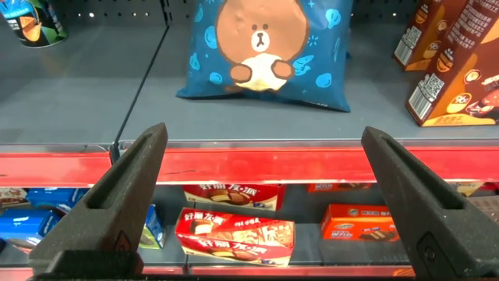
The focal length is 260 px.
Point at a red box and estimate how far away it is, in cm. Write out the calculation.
Location: (228, 236)
Edges: (175, 230), (293, 245)
Apparent span = sqrt((293 - 175)^2 + (245 - 230)^2) = 119 px
Physical span ≈ 25.3 cm
Distance = focal length * physical span / apparent span = 260 * 25.3 / 119 = 55.3 cm
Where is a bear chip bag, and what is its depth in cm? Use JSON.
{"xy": [269, 44], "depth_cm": 25.1}
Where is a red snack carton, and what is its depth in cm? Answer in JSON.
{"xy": [340, 188], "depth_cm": 66.4}
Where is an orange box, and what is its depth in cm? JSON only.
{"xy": [361, 222], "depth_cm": 60.4}
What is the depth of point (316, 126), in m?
0.300
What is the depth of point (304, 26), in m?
0.241
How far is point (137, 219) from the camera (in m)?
0.088
